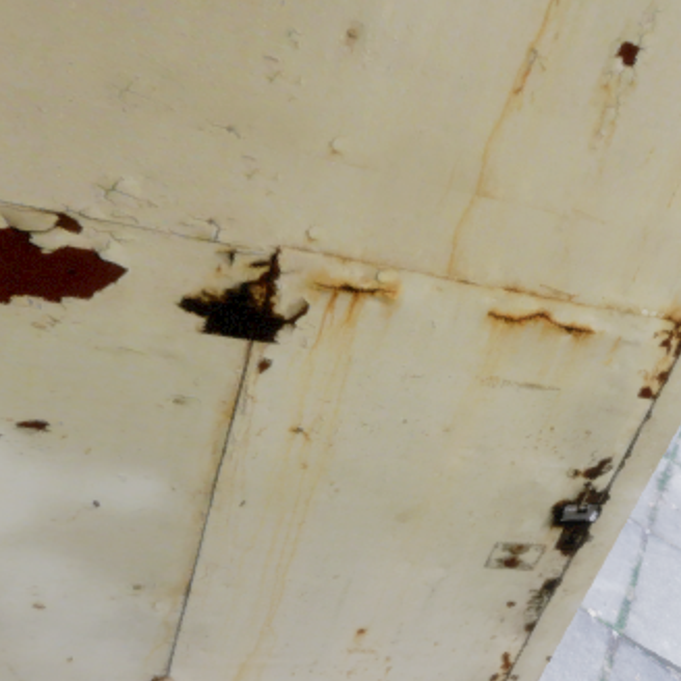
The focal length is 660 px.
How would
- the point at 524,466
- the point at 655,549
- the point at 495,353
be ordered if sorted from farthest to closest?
the point at 655,549 → the point at 524,466 → the point at 495,353

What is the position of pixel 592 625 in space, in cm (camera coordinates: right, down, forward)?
(151, 164, 408)

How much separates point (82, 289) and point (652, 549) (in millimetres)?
4367

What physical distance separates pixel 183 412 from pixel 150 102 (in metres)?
0.81

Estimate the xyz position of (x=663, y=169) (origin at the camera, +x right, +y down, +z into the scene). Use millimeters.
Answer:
(809, -424, 1515)

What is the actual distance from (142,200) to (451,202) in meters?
0.69

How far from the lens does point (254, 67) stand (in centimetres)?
135

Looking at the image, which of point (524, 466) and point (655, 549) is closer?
point (524, 466)

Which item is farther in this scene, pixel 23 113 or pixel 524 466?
pixel 524 466

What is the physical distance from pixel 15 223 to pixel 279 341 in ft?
2.08

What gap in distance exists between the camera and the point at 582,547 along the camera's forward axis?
230 centimetres

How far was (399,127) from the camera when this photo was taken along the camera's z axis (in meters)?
1.43

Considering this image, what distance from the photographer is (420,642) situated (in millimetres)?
2503

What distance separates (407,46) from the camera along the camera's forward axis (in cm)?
133

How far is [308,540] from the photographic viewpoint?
2168mm

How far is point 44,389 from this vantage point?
179 centimetres

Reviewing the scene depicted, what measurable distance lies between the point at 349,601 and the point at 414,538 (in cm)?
32

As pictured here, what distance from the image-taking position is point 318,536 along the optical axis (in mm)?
2162

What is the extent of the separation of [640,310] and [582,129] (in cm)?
58

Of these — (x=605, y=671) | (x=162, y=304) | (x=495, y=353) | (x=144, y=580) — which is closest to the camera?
(x=162, y=304)

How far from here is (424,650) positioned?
2531 millimetres

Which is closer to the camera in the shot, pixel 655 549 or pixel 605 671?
pixel 605 671

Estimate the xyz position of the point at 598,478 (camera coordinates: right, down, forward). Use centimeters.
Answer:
(83, 43, 212)
